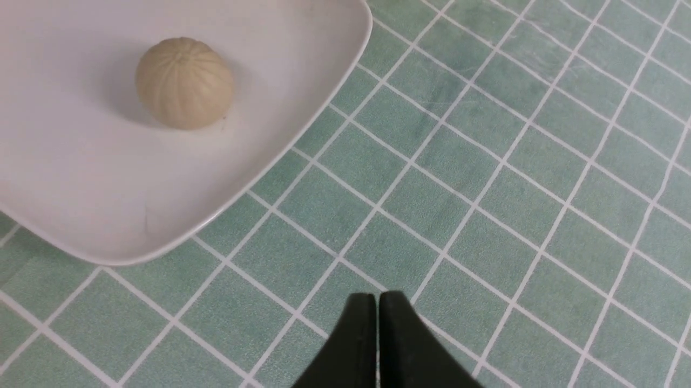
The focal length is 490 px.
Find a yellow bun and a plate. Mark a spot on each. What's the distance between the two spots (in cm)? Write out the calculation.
Yellow bun: pixel (183, 80), depth ~ 26.3 cm
Plate: pixel (116, 182), depth ~ 27.6 cm
Gap in the image plane ~ 6.9 cm
Depth gap = 27.6 - 26.3 = 1.3 cm
Distance = sqrt(gap in the image plane**2 + depth gap**2) = sqrt(6.9**2 + 1.3**2) = 7.0 cm
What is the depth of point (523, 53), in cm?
36.6
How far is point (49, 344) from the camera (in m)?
0.245
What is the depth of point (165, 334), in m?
0.254
